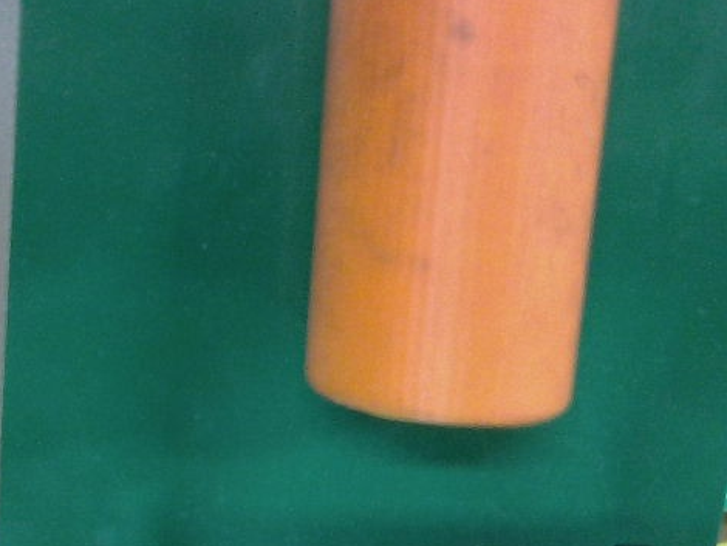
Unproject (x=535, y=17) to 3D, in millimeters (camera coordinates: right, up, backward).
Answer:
(27, 40, -116)

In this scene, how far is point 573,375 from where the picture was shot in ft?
0.460

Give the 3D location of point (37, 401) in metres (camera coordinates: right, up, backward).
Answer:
(-0.061, -0.024, -0.132)

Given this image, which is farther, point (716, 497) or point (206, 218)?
point (716, 497)

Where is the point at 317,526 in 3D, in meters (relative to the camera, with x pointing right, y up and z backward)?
(-0.009, -0.051, -0.143)

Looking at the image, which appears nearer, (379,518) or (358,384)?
(358,384)

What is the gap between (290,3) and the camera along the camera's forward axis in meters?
0.132

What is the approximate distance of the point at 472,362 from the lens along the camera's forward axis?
120mm

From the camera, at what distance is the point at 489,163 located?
0.116 m

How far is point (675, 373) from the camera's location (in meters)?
0.152

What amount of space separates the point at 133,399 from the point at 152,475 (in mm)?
16

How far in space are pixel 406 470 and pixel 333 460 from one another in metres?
0.015

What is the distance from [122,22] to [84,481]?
8.5 centimetres

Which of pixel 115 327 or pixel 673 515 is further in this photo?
pixel 673 515

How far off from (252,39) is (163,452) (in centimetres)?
7.9

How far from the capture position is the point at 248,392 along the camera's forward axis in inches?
5.45

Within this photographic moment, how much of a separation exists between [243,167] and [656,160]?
8.2 cm

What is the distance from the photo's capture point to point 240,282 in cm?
13.6

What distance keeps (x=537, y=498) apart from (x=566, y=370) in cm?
3.3

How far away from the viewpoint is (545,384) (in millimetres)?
129

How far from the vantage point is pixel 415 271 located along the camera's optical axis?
4.63 inches
